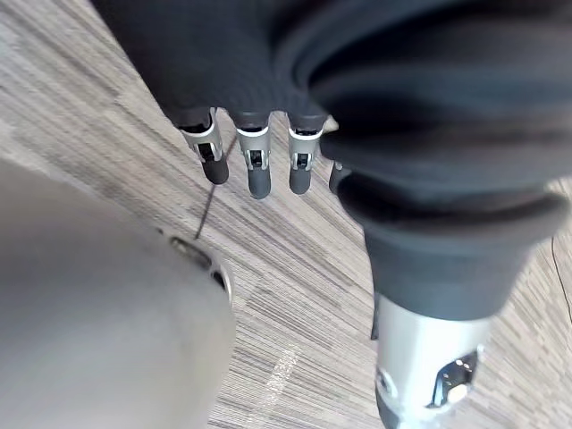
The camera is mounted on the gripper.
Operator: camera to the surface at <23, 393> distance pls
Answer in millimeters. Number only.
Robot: 94
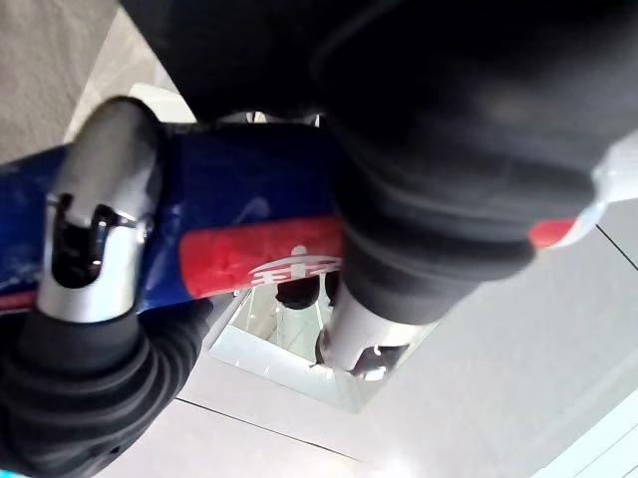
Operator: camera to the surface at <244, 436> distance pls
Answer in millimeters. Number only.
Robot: 1018
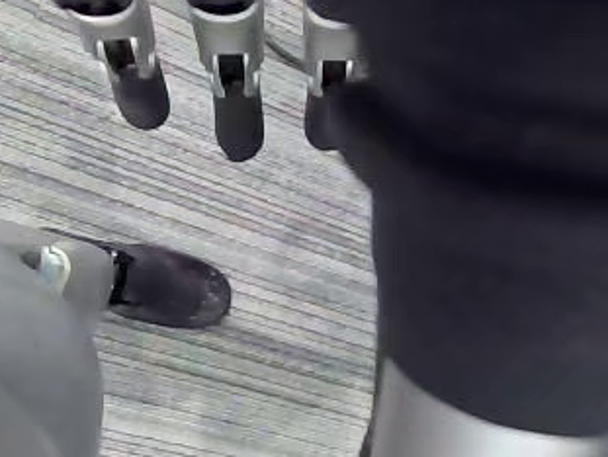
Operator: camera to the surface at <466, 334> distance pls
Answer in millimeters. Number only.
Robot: 67
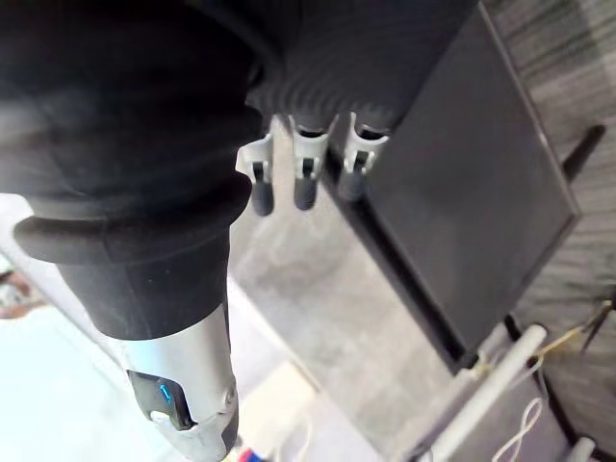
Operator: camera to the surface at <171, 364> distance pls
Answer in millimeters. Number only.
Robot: 73
